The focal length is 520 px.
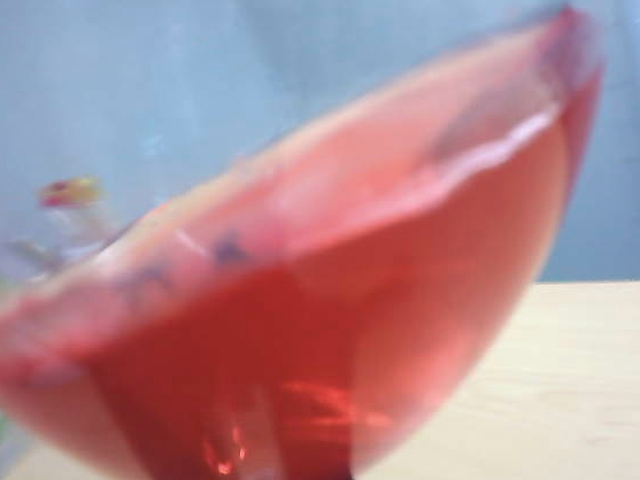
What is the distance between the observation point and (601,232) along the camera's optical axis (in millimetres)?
1702

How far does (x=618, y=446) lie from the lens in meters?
0.34

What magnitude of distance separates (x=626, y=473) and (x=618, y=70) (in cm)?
147.5

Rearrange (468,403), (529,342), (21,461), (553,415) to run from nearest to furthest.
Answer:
(553,415), (468,403), (529,342), (21,461)

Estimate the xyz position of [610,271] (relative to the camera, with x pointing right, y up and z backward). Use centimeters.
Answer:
(98.9, -10.8, -174.5)

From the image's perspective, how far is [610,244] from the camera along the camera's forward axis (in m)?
1.70

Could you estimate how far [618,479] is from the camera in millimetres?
314

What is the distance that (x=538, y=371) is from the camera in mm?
446

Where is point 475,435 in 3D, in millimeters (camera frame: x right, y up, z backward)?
(119, -150, -401)

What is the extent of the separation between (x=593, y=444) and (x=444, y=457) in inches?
4.10

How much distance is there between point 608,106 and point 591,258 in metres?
0.53

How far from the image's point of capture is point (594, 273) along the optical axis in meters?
1.79

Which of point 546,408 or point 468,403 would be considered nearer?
point 546,408

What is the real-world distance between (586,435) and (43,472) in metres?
0.59

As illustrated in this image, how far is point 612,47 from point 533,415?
1.42m

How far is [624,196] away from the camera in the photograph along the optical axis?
63.22 inches

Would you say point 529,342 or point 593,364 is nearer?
point 593,364

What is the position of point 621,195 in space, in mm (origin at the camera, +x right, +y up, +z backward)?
(950, 139, -1612)

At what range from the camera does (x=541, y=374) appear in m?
0.44

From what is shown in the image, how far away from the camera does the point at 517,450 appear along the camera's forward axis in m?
0.37

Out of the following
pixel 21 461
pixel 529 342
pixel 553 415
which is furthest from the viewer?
pixel 21 461

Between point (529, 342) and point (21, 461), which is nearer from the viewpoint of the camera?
point (529, 342)

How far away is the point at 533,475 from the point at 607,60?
4.882 feet
